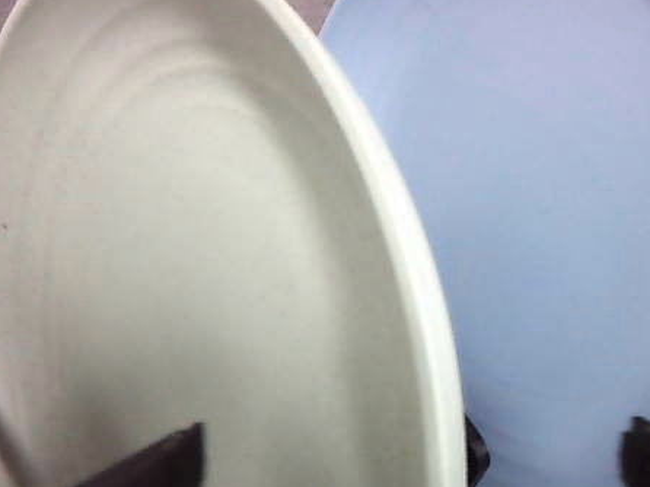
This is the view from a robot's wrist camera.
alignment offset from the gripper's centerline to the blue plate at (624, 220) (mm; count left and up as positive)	(-59, 29)
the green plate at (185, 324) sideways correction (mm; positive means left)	59
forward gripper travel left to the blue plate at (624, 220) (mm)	71
